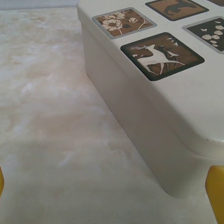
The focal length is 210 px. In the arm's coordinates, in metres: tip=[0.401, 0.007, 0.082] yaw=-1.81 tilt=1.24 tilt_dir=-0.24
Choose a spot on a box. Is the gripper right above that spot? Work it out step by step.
Box: pixel (173, 93)
Spot straight below the gripper: (104, 219)
Error right in the picture ≈ 0.036 m
Error up in the picture ≈ 0.037 m
Picture right, in the arm's axes = (cos(yaw), sin(yaw)) = (cos(-1.81), sin(-1.81)) = (-0.237, -0.972)
Picture up, in the arm's axes = (-sin(yaw), cos(yaw)) = (0.972, -0.237)
Move = error right × picture right + error up × picture up = 0.036 × (-0.237, -0.972) + 0.037 × (0.972, -0.237) = (0.027, -0.044) m
Target = tip + move = (0.401, 0.007) + (0.027, -0.044) = (0.428, -0.037) m
Length of the move = √(0.027² + (-0.044)²) = 0.052 m
Lined up (within 0.02 m)? 0.052 ≥ 0.02, so no
